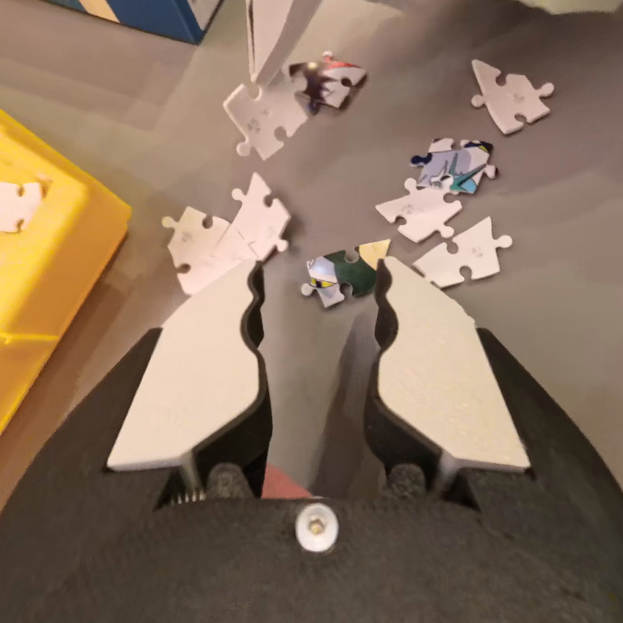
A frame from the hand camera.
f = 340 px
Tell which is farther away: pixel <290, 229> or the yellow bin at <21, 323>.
Looks like pixel <290, 229>.
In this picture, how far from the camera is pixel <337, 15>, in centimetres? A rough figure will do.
17 centimetres.
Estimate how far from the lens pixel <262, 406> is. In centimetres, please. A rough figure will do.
The depth is 7 centimetres.
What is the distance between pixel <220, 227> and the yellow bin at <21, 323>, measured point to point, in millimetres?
Roughly 86 millimetres.
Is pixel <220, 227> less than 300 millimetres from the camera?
Yes.
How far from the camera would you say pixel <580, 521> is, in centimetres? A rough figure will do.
Its depth is about 5 centimetres.
